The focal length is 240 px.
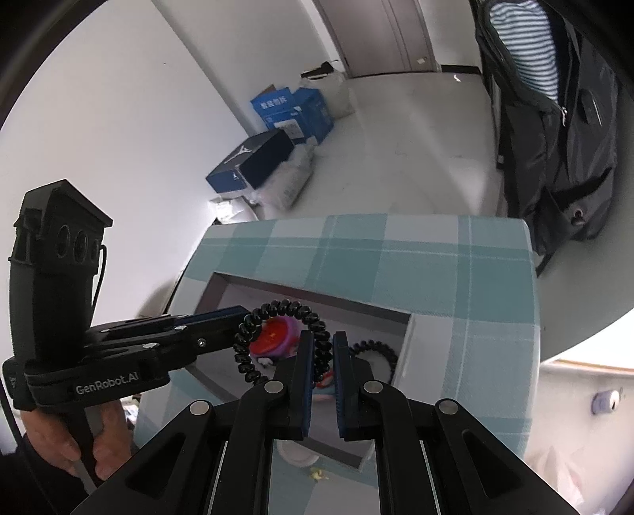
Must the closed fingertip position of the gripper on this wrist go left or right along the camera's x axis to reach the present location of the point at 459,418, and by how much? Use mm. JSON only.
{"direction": "right", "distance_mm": 41}

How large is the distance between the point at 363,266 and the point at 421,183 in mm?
754

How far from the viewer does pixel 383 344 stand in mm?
181

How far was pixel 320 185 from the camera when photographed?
1.009 meters

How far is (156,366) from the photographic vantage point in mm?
80

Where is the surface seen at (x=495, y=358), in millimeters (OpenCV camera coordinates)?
(130, 64, 145)

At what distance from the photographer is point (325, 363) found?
11.7 centimetres

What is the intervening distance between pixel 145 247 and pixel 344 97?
1.335 metres

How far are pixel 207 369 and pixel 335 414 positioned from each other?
127 mm

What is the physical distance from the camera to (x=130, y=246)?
2.409ft

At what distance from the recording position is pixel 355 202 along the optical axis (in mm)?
885

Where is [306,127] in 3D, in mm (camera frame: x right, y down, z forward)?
(-92, -764, 1104)

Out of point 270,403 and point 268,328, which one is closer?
point 270,403

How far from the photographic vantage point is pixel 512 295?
0.523ft

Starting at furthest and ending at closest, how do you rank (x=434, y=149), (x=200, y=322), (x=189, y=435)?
1. (x=434, y=149)
2. (x=200, y=322)
3. (x=189, y=435)

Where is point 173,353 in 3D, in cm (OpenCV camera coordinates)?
(-6.9, 3.6, 9.3)

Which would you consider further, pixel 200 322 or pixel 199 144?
pixel 199 144

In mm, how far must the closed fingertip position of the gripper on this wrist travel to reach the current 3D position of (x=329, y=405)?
83

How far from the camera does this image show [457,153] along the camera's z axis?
0.834 meters

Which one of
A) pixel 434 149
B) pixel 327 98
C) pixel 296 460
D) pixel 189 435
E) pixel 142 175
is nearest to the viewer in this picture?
pixel 189 435

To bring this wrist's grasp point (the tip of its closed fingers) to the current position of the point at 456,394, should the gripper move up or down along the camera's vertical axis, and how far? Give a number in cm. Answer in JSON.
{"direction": "down", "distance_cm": 5.2}

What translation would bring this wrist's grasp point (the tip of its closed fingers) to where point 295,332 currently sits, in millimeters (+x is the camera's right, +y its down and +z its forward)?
(-27, 14, 82)

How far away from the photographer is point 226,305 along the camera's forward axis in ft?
0.761

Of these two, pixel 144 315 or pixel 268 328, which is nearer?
pixel 268 328

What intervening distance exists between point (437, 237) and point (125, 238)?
101.4cm

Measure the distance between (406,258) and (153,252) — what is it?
39.24 inches

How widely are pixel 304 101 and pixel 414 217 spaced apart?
1.140 metres
